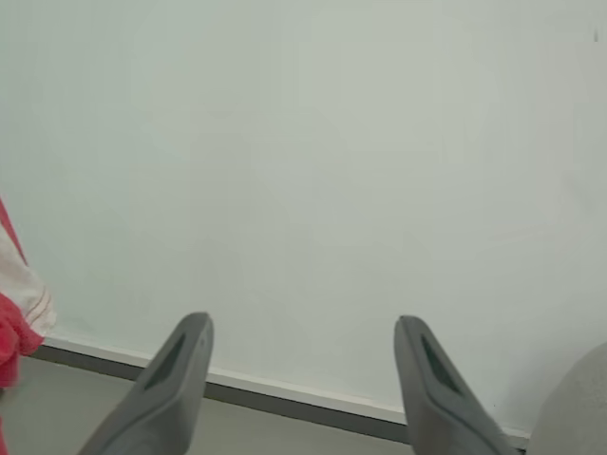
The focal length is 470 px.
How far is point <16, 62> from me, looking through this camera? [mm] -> 728 mm
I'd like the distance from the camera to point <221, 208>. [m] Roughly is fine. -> 0.69 m
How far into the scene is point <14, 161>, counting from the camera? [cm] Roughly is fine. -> 79 cm
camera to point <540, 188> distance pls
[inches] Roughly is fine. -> 22 in
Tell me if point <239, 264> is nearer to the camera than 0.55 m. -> no
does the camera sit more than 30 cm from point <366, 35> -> yes
